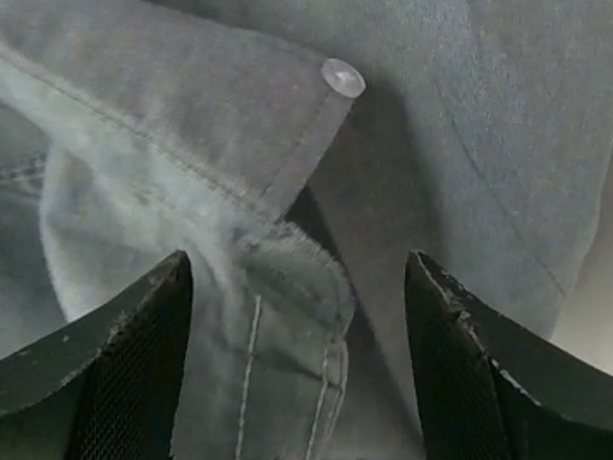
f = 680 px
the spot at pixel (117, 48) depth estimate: 15 cm
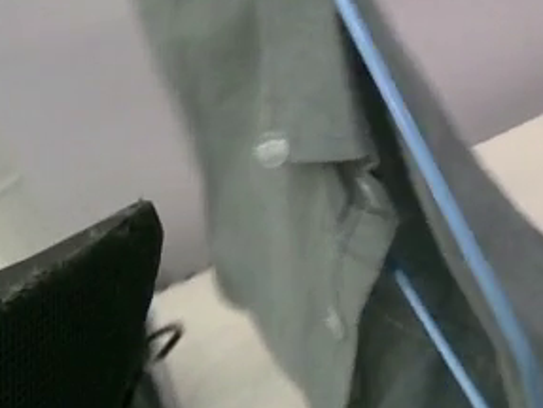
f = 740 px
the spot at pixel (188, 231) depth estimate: 90 cm
